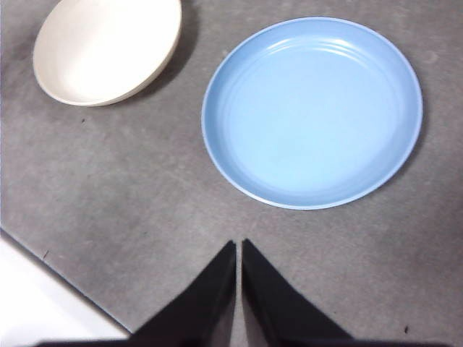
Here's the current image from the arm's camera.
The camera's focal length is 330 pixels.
Could a parallel gripper set to 30 cm close around the blue plate at [312, 113]? Return a boolean. true
Okay, the blue plate at [312, 113] versus the white plate at [108, 50]: which one's closer to the camera? the blue plate
How distant is the white plate at [108, 50] from the blue plate at [312, 113], in cm? 27.2 cm
